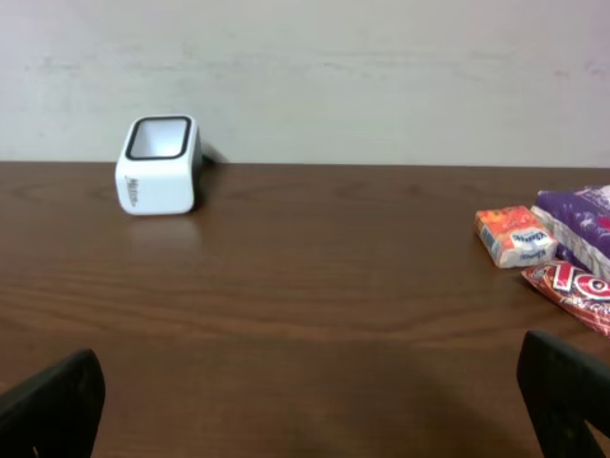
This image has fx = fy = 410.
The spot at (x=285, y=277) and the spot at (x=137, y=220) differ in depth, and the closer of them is the spot at (x=285, y=277).
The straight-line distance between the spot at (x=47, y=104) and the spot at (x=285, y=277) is 47.3 cm.
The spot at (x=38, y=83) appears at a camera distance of 57.9 cm.
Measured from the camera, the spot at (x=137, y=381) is 29.1 cm away.
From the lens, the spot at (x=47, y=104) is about 59.4 cm away.
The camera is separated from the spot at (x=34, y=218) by 49.3 cm.
